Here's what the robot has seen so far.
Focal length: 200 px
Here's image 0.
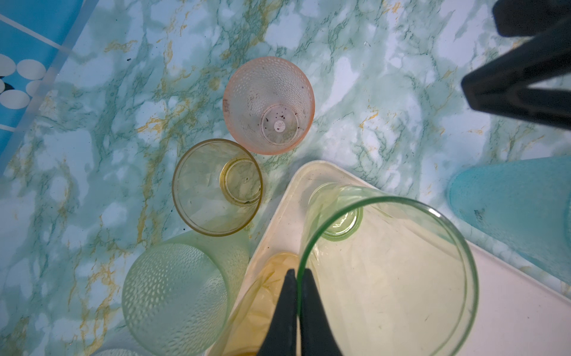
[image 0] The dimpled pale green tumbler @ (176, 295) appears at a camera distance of 0.143 m.
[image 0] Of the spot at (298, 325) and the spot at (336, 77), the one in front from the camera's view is the spot at (298, 325).
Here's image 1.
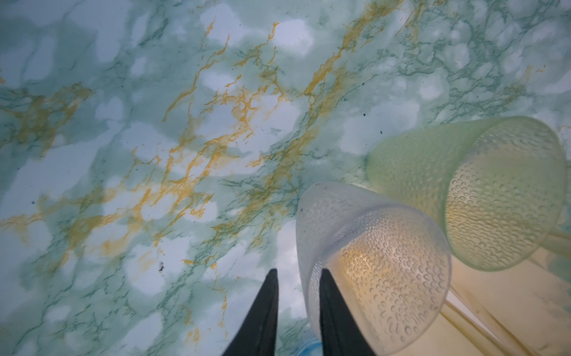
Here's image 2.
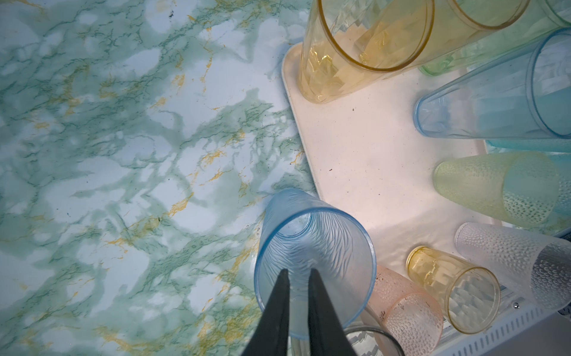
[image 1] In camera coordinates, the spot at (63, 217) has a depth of 0.154 m.
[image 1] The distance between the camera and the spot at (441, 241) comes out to 0.102 m.
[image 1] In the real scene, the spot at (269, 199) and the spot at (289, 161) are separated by 0.037 m, point to point.
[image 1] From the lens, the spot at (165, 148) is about 0.161 m away.
